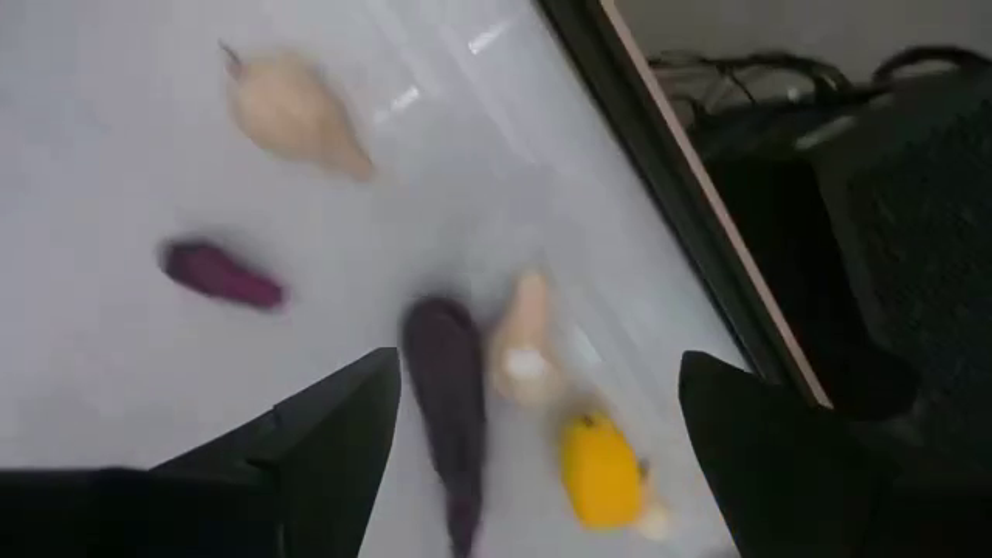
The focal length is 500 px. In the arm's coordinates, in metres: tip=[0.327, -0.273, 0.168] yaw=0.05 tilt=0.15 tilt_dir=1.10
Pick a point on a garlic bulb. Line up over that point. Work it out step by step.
Garlic bulb: at (524, 349)
Spot straight below the gripper: (493, 242)
Error right in the picture ≈ 0.015 m
Error up in the picture ≈ -0.050 m
Picture right, in the arm's axes = (cos(yaw), sin(yaw)) = (cos(0.05), sin(0.05)) = (0.999, 0.050)
Picture up, in the arm's axes = (-sin(yaw), cos(yaw)) = (-0.050, 0.999)
Move = error right · picture right + error up · picture up = 0.015 · (0.999, 0.050) + (-0.050) · (-0.050, 0.999) = (0.017, -0.049) m
Goal = tip + move = (0.327, -0.273) + (0.017, -0.049) = (0.344, -0.322) m
Distance to move = √(0.017² + (-0.049)²) = 0.052 m
Already lined up (within 0.02 m)? 0.052 ≥ 0.02, so no
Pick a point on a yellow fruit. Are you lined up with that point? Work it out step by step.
Yellow fruit: at (602, 464)
Spot straight below the gripper: (493, 242)
Error right in the picture ≈ 0.058 m
Error up in the picture ≈ -0.118 m
Picture right, in the arm's axes = (cos(yaw), sin(yaw)) = (cos(0.05), sin(0.05)) = (0.999, 0.050)
Picture up, in the arm's axes = (-sin(yaw), cos(yaw)) = (-0.050, 0.999)
Move = error right · picture right + error up · picture up = 0.058 · (0.999, 0.050) + (-0.118) · (-0.050, 0.999) = (0.064, -0.115) m
Goal = tip + move = (0.327, -0.273) + (0.064, -0.115) = (0.391, -0.388) m
Distance to move = √(0.064² + (-0.115)²) = 0.132 m
Lined up (within 0.02 m)? 0.132 ≥ 0.02, so no
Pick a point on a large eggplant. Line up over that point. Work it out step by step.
Large eggplant: at (447, 406)
Spot straight below the gripper: (493, 242)
Error right in the picture ≈ -0.026 m
Error up in the picture ≈ -0.081 m
Picture right, in the arm's axes = (cos(yaw), sin(yaw)) = (cos(0.05), sin(0.05)) = (0.999, 0.050)
Picture up, in the arm's axes = (-sin(yaw), cos(yaw)) = (-0.050, 0.999)
Move = error right · picture right + error up · picture up = -0.026 · (0.999, 0.050) + (-0.081) · (-0.050, 0.999) = (-0.022, -0.082) m
Goal = tip + move = (0.327, -0.273) + (-0.022, -0.082) = (0.305, -0.355) m
Distance to move = √((-0.022)² + (-0.082)²) = 0.085 m
Already lined up (within 0.02 m)? 0.085 ≥ 0.02, so no
